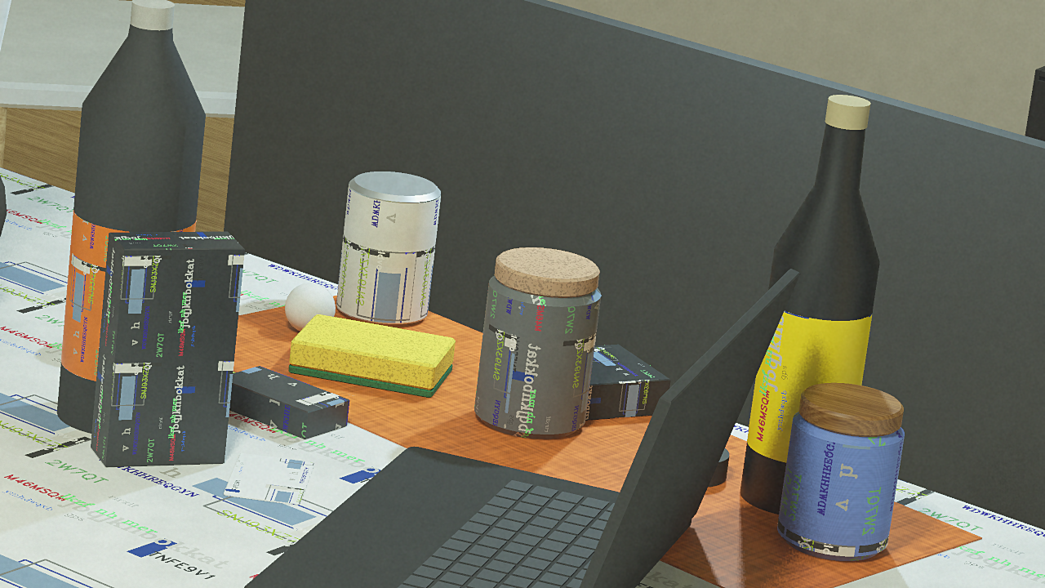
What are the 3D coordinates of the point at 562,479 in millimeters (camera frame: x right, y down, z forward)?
(28, 133, 2704)

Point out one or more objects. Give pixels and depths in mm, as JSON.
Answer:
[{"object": "jar", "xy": [842, 472], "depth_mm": 2621}, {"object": "laptop", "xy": [535, 514], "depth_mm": 2632}]

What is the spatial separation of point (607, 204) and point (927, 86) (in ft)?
9.932

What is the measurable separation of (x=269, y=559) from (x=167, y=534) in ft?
0.245

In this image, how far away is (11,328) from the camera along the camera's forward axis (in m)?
2.920

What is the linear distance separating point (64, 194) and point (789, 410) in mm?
838

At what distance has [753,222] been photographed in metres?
3.277

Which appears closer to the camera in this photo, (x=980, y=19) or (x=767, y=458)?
(x=767, y=458)

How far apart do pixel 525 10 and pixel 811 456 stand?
2.828 ft

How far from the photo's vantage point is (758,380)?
2718 millimetres

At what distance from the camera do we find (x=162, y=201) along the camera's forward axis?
2.671 m

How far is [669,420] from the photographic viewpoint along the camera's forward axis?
2347 millimetres

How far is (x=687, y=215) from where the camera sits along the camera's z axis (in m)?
3.317

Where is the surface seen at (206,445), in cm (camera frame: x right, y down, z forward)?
(-22.4, 10.7, 268.3)

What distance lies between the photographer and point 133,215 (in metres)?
2.669

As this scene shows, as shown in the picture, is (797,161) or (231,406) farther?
(797,161)

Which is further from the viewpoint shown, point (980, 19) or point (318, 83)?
point (980, 19)

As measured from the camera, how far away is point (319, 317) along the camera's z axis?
2.944 m
